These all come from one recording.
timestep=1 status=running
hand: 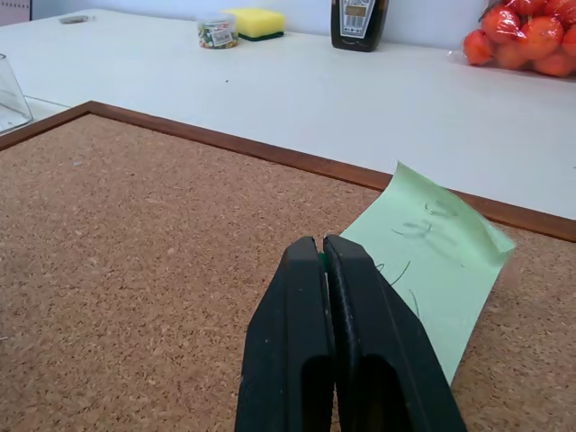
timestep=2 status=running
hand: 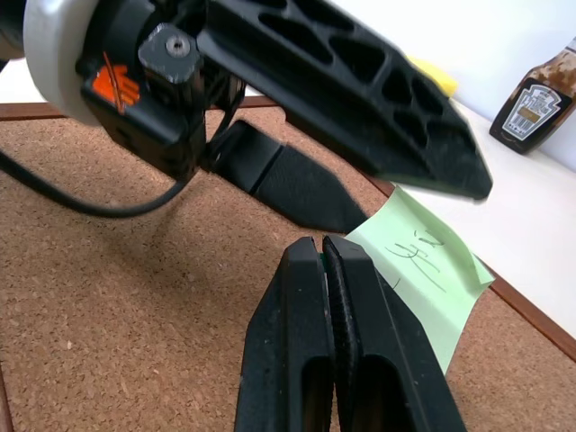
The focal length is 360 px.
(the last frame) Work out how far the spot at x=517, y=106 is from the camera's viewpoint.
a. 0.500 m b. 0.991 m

a.

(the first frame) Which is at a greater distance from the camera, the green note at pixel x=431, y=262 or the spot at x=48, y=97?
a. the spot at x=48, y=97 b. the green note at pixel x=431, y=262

a.

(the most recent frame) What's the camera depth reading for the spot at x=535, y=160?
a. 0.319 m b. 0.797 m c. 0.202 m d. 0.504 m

d.

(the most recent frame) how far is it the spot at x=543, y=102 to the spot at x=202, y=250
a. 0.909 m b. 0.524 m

b.

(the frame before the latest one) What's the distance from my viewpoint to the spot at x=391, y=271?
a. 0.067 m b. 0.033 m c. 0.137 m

c.

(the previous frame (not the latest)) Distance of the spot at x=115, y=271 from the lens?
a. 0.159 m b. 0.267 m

a.

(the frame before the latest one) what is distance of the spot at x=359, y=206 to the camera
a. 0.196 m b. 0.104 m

a.

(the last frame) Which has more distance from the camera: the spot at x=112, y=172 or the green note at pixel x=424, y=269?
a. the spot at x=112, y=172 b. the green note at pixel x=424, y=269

a.

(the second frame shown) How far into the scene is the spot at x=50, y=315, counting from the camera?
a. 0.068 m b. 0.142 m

b.

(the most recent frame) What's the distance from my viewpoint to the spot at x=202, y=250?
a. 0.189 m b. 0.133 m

a.

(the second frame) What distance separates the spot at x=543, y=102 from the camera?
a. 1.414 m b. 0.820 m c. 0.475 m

c.

